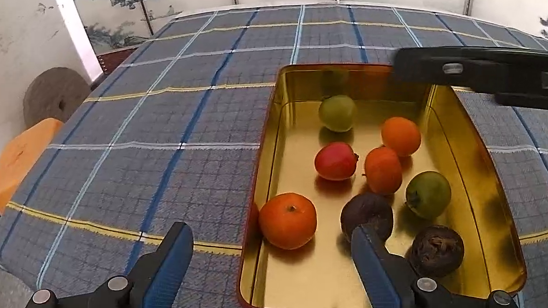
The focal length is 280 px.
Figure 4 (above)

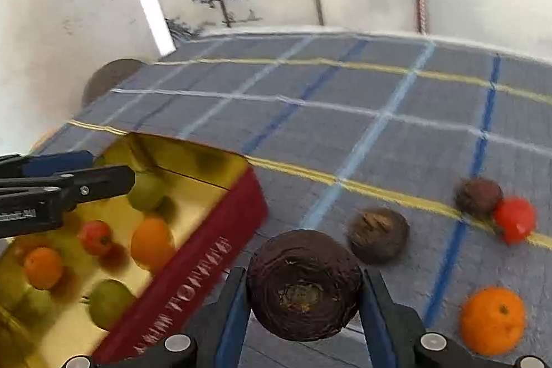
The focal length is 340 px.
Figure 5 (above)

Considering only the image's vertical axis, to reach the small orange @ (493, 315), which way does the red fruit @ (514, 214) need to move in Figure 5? down
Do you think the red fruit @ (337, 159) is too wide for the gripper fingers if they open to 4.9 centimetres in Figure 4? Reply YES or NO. NO
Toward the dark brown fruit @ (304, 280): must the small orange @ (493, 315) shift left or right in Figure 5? left
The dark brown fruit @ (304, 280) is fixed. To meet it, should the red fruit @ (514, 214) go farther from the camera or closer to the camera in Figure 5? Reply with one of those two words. closer
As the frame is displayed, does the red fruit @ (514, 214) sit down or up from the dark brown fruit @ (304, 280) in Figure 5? up
